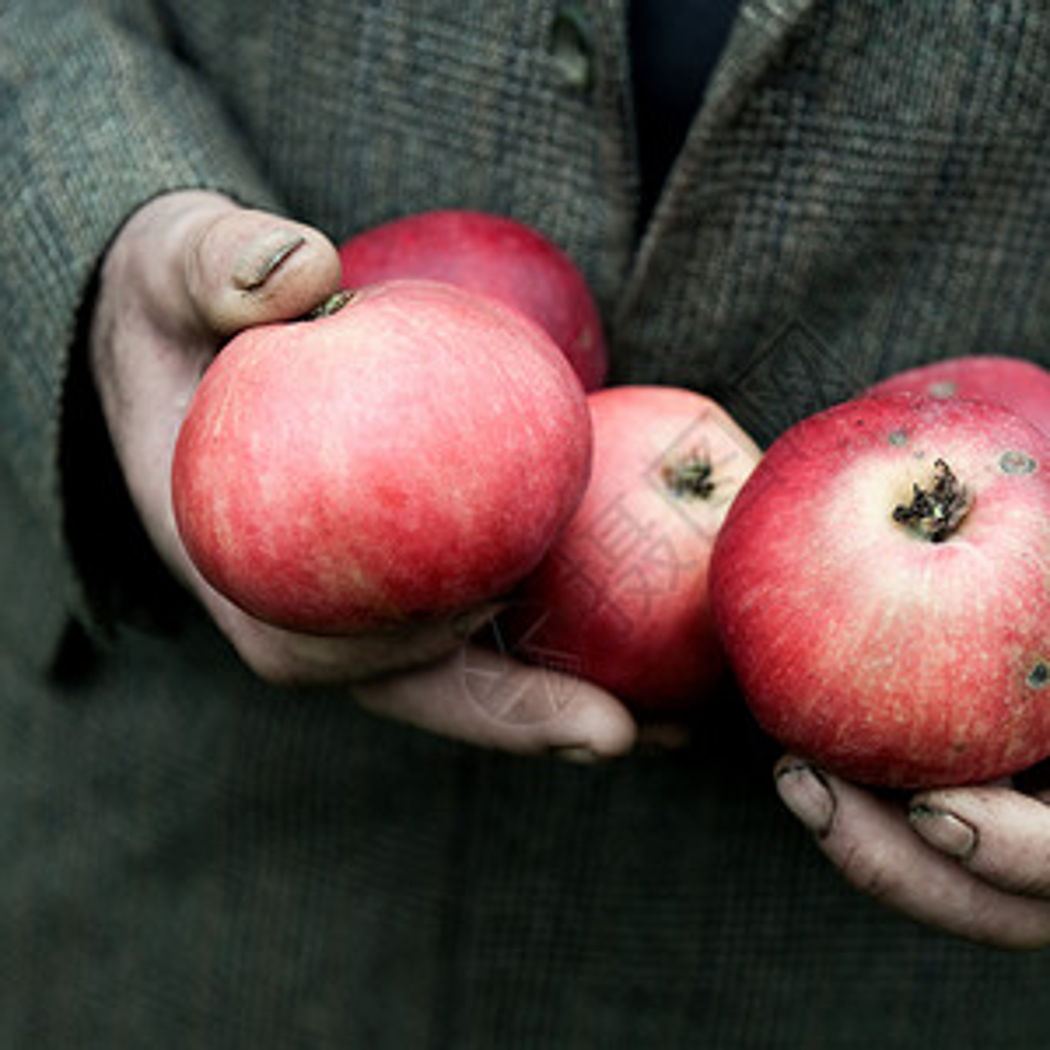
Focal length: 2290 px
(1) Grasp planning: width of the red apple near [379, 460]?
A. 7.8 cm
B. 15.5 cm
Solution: A. 7.8 cm
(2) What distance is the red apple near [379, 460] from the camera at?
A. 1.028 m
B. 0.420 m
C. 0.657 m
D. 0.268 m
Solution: B. 0.420 m
